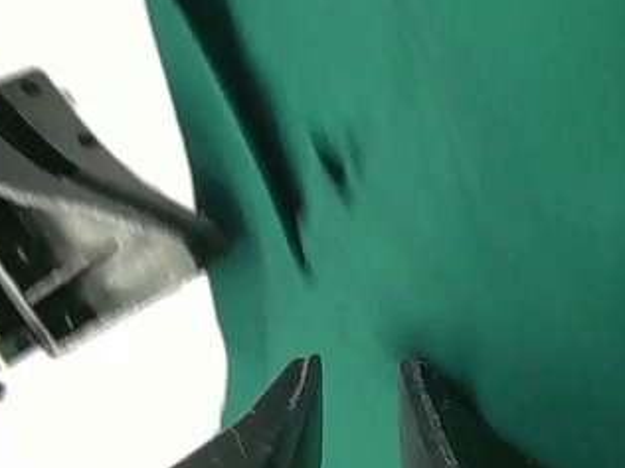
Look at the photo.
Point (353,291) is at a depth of 18.5 centimeters.
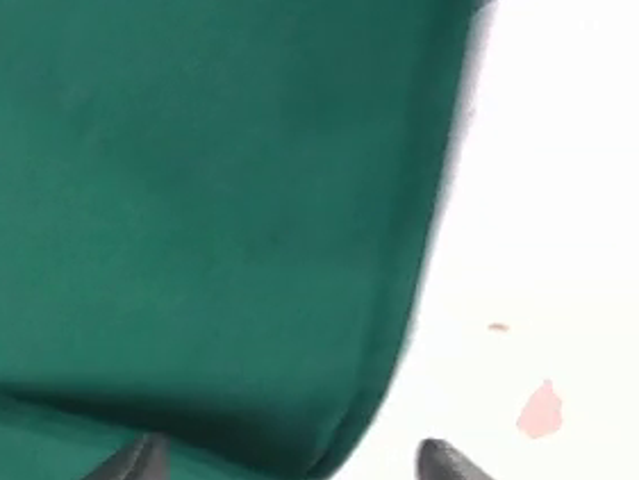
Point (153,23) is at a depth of 16.7 centimeters.
